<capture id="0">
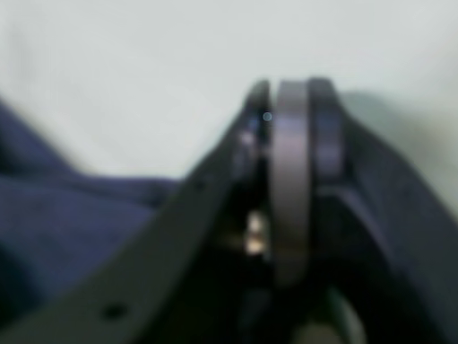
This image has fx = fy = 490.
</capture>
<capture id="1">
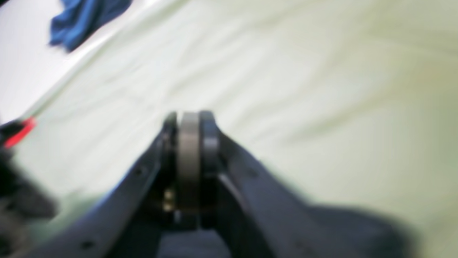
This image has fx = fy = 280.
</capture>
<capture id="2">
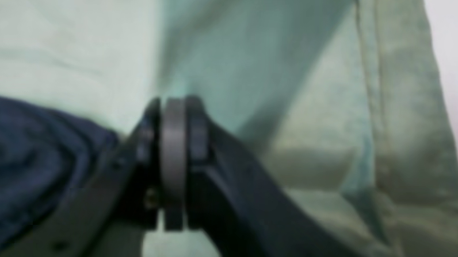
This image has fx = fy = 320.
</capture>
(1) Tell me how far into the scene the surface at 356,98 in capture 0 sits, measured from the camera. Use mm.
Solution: 118 mm
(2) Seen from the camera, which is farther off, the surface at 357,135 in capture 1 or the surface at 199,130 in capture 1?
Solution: the surface at 357,135 in capture 1
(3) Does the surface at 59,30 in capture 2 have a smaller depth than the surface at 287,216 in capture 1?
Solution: nope
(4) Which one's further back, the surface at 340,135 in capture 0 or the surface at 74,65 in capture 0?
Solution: the surface at 74,65 in capture 0
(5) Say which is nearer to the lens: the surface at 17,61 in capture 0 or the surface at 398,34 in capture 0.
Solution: the surface at 398,34 in capture 0
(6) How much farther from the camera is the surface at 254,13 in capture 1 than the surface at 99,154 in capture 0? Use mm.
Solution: 298 mm
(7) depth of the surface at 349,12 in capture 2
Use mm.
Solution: 216 mm
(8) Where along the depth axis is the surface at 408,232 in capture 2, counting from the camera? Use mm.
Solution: 195 mm
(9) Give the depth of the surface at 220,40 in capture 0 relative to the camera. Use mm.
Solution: 133 mm
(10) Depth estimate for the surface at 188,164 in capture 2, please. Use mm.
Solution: 91 mm
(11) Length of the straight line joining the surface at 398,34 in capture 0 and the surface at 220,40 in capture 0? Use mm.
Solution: 47 mm
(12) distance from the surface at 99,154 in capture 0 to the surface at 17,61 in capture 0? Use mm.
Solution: 42 mm
